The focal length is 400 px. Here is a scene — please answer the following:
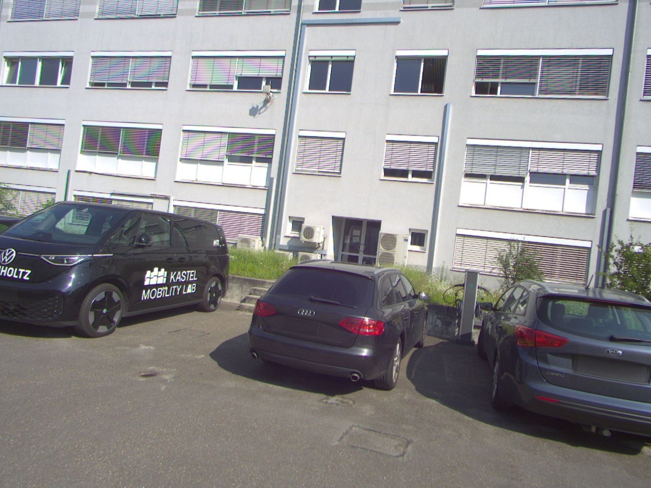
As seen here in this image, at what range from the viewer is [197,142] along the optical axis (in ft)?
56.2

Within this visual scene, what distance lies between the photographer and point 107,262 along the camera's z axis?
5664 mm

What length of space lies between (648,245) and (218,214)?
50.0 feet

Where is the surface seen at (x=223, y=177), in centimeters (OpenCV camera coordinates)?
(-417, -263, 1678)

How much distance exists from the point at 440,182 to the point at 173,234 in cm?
978

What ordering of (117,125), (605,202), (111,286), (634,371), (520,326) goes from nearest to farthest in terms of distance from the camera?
(634,371) < (520,326) < (111,286) < (605,202) < (117,125)

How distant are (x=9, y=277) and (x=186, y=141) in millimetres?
13044

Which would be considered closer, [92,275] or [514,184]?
[92,275]

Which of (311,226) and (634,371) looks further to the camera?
(311,226)

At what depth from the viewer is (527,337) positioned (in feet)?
13.1

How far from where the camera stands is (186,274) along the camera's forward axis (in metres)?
7.53

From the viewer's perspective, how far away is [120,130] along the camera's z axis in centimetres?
1834

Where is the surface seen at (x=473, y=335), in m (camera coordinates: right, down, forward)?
(3.13, 1.85, 8.27)

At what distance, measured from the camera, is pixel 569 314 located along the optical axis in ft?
12.3

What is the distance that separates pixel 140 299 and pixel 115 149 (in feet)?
56.4

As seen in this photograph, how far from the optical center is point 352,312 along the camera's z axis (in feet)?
13.8

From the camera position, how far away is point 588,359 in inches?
141

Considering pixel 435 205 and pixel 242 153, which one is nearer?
pixel 435 205

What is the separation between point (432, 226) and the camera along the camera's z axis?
46.3ft

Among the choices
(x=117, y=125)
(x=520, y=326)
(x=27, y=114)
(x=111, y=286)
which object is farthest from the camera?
(x=27, y=114)

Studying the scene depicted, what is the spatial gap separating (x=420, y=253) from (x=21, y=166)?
62.8 feet

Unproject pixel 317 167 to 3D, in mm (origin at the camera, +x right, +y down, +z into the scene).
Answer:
(-308, -2831, 15533)

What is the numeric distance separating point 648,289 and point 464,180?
6229 mm
